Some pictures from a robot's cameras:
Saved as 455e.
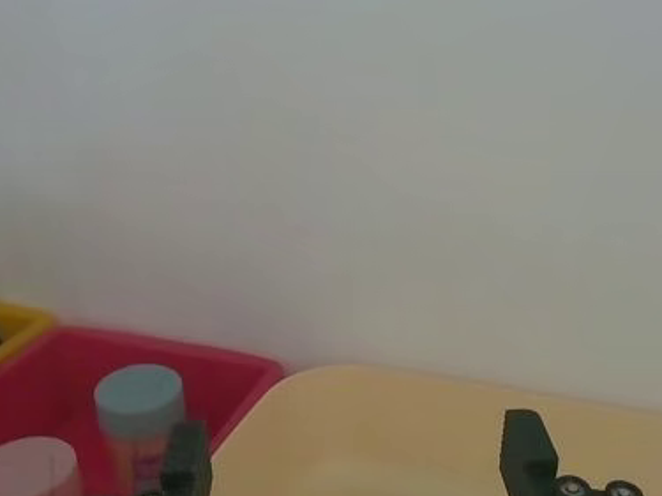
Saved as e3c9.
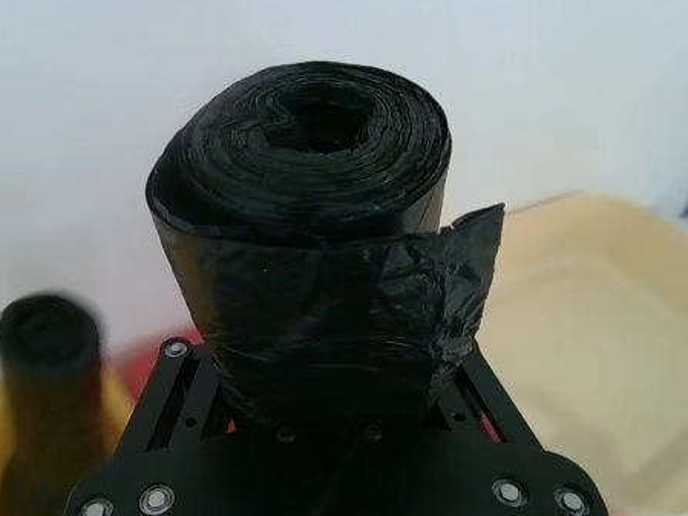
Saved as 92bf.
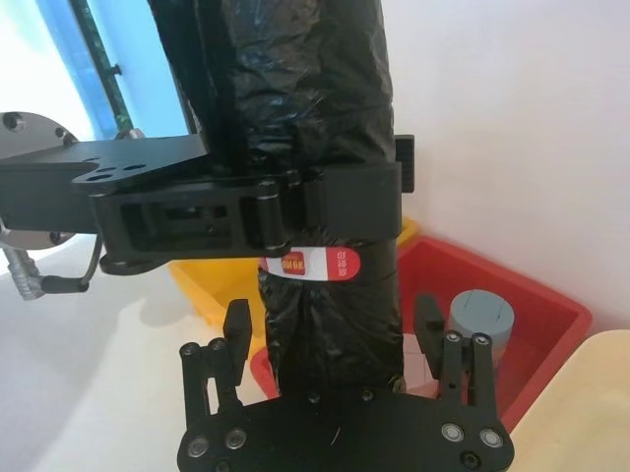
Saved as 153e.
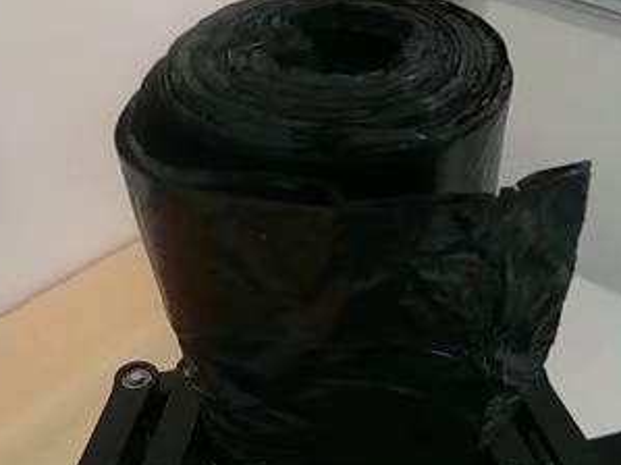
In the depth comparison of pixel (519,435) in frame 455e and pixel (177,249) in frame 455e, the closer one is pixel (519,435) in frame 455e.
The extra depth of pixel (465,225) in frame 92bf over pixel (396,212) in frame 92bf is thirty centimetres.
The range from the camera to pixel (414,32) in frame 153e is eleven centimetres.
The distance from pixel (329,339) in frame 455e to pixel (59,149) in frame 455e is twenty-three centimetres.
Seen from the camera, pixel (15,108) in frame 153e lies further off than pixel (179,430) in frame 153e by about twenty-six centimetres.
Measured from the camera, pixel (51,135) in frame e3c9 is twenty-five centimetres away.
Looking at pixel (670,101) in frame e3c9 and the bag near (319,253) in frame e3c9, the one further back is pixel (670,101) in frame e3c9.
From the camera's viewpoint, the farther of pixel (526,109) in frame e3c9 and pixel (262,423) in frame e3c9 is pixel (526,109) in frame e3c9.
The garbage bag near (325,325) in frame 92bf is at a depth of thirteen centimetres.
